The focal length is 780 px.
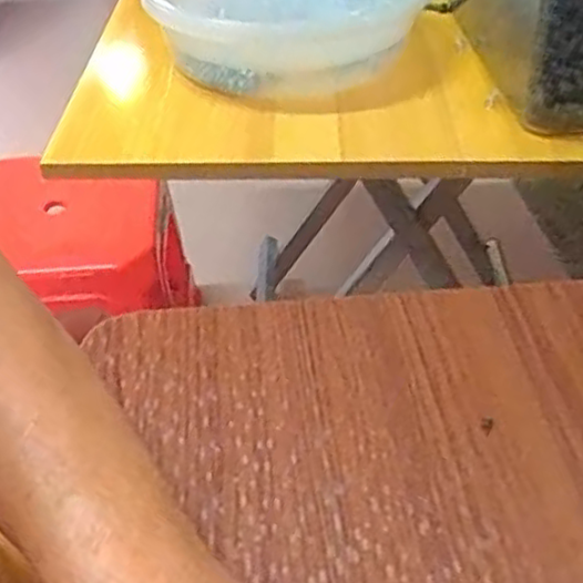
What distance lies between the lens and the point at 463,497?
0.30 m

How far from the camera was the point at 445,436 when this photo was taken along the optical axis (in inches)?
12.73

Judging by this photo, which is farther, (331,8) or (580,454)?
(331,8)

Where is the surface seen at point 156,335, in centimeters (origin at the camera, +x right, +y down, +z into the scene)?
(-6.3, 2.0, 36.5)

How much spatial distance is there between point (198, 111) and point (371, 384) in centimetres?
35.0

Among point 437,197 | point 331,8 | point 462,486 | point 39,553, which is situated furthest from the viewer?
point 437,197

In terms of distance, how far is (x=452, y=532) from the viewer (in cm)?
29.5

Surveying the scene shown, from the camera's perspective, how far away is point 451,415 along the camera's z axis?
330 mm

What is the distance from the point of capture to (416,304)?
384 millimetres

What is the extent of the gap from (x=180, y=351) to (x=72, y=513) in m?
0.14

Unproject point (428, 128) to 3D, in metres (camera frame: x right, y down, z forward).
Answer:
(0.096, -0.116, 0.556)

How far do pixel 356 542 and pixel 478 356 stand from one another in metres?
0.11

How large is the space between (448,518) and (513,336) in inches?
4.02

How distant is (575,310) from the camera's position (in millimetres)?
377

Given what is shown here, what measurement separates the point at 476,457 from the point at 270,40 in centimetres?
40.7

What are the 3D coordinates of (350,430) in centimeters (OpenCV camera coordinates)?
(2.3, 5.6, 32.6)

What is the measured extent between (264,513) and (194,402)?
0.06 metres

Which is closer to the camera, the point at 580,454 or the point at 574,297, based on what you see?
the point at 580,454

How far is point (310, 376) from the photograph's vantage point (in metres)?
0.35

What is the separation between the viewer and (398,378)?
1.132 ft

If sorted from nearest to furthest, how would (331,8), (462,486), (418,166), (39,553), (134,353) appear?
(39,553), (462,486), (134,353), (418,166), (331,8)

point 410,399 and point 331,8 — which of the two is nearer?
point 410,399

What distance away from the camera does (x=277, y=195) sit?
1.35 meters
